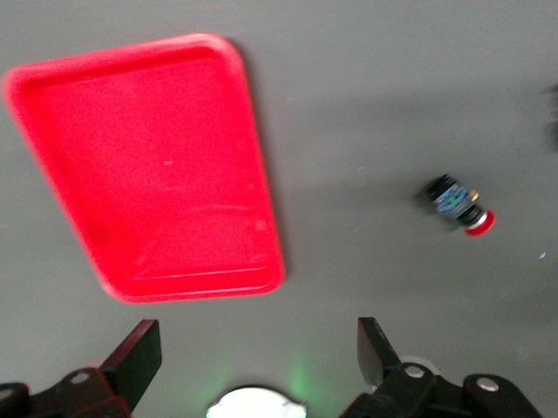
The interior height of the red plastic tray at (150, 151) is 1.1 inches.
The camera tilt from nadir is 28 degrees.
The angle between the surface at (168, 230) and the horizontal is 1 degree.
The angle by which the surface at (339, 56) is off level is 0 degrees.
